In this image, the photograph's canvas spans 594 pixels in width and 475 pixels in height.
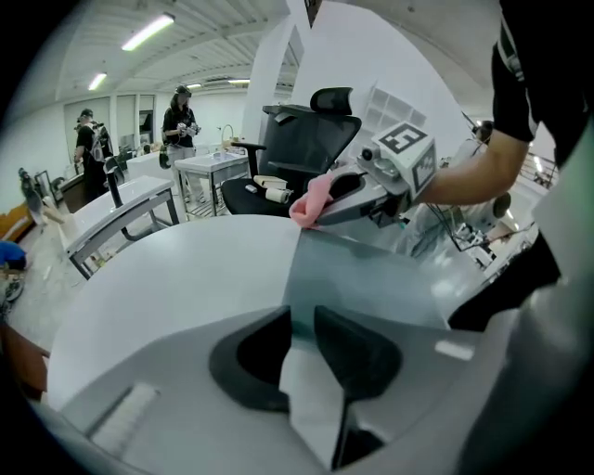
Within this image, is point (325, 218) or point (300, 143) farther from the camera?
point (300, 143)

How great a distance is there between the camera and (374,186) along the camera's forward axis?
17.0cm

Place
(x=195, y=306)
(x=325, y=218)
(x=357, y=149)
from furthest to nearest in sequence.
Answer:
(x=357, y=149) → (x=325, y=218) → (x=195, y=306)

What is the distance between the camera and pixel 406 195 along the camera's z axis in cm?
15.3

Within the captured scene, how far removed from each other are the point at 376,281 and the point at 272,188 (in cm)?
79.4

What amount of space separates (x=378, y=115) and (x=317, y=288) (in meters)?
2.92

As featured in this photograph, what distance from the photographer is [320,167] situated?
2.966ft

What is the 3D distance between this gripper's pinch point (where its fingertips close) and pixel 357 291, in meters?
0.05

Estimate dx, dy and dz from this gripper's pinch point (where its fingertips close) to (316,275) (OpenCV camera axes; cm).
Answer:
(0.9, -1.3, 2.5)

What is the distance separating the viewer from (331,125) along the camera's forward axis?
0.83m

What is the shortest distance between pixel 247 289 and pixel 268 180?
0.83 m

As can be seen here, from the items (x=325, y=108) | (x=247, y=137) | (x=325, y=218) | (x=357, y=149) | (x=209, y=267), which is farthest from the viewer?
(x=357, y=149)

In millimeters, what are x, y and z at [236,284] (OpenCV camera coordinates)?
(-63, 49, 126)

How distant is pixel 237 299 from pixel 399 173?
0.24m

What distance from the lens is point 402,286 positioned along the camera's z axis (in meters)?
0.13

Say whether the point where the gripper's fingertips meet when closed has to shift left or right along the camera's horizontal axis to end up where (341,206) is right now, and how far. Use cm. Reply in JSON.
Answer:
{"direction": "right", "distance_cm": 4.6}

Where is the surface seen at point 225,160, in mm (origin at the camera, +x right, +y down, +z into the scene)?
(-768, -775, 1241)

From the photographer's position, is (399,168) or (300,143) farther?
(300,143)

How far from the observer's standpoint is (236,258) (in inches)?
5.61

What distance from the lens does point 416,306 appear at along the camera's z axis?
117 millimetres

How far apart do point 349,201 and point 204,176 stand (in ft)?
4.55

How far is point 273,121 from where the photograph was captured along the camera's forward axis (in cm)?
106.9

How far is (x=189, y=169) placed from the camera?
1033mm

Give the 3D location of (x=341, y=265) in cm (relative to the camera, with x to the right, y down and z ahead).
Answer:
(4.4, 3.3, 14.3)

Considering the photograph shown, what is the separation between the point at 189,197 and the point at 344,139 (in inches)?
81.06

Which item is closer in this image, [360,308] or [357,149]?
[360,308]
